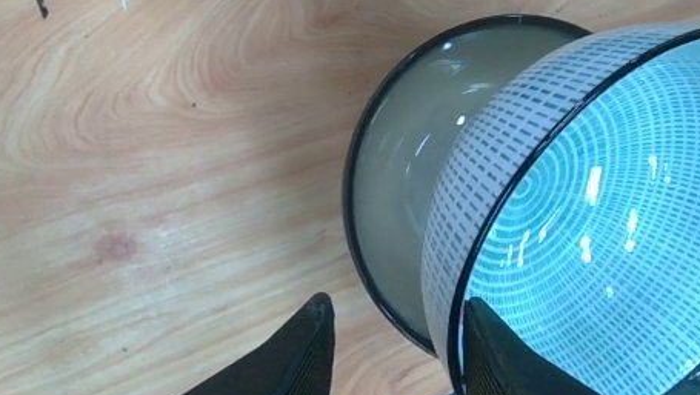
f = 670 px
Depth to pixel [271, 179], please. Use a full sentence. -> The camera is separated from pixel [271, 179] by 11.0 inches.
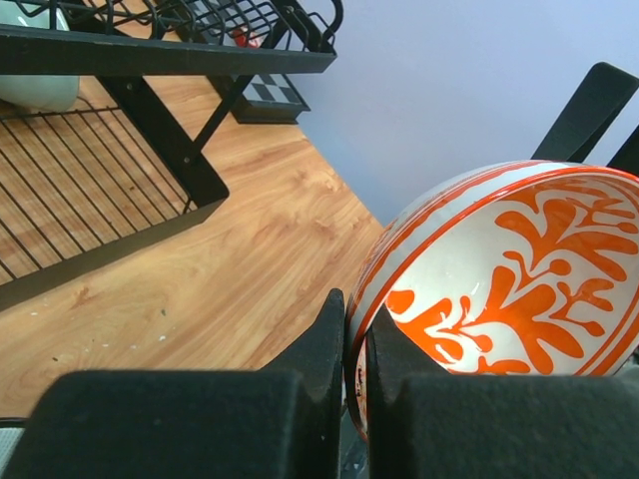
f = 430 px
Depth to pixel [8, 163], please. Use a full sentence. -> The camera is separated from pixel [8, 163] by 15.4 inches.
